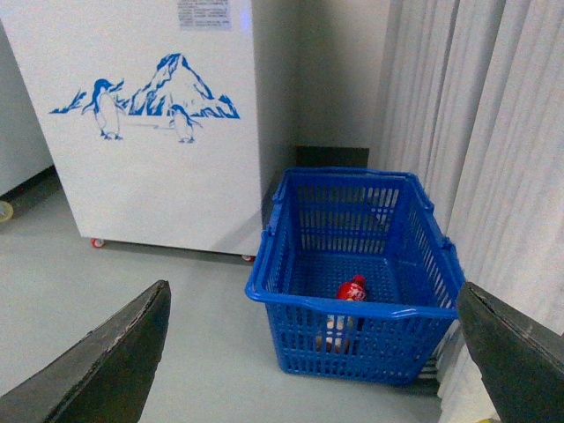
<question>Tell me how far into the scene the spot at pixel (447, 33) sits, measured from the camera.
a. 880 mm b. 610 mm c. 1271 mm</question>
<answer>b</answer>
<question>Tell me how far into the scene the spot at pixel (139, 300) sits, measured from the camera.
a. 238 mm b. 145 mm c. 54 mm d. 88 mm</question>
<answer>d</answer>
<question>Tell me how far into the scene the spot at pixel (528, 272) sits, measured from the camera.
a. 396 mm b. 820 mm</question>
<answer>a</answer>
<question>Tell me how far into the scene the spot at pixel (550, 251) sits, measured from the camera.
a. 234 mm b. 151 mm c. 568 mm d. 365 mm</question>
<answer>d</answer>
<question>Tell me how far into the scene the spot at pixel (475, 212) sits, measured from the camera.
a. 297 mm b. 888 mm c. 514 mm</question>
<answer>c</answer>
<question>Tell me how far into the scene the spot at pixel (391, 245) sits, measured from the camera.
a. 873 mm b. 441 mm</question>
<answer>a</answer>
